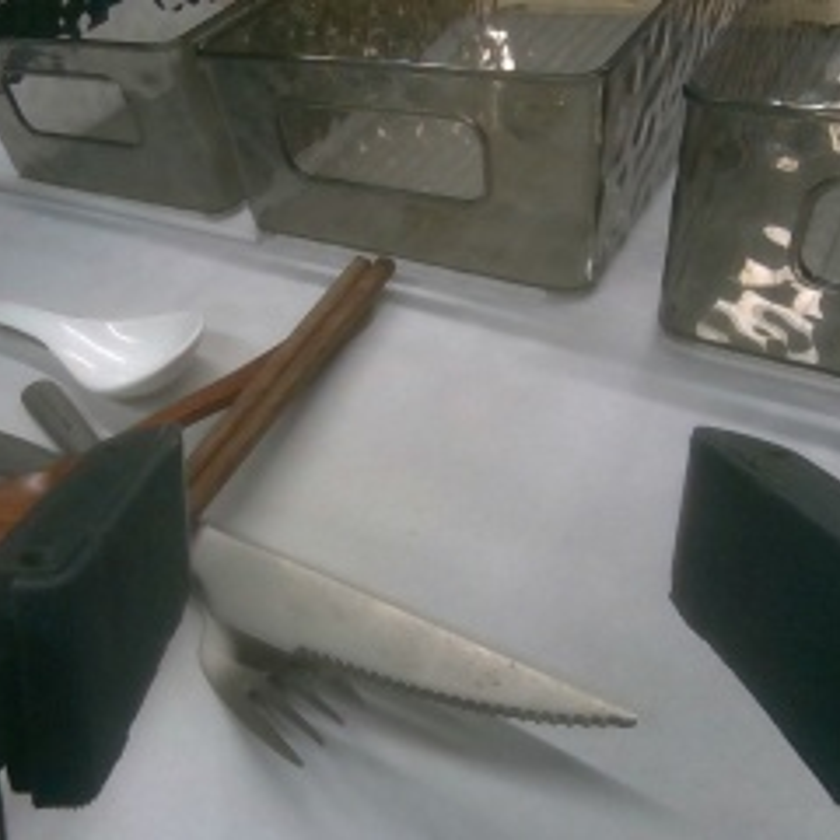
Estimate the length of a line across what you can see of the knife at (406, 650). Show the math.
Physical size ≈ 1.6 cm
Edge pixels: (392, 686), (420, 618)
Size in pixels = √((420 - 392)² + (686 - 618)²) = 74 px
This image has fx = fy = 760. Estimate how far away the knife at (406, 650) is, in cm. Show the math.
Depth = focal length · physical size / size in pixels = 760 · 1.6 / 74 = 16.4 cm
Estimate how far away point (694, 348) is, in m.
0.236
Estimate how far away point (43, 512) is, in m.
0.078
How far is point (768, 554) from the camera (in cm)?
8.1
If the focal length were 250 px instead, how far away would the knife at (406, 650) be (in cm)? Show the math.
Depth = focal length · physical size / size in pixels = 250 · 1.6 / 74 = 5.4 cm
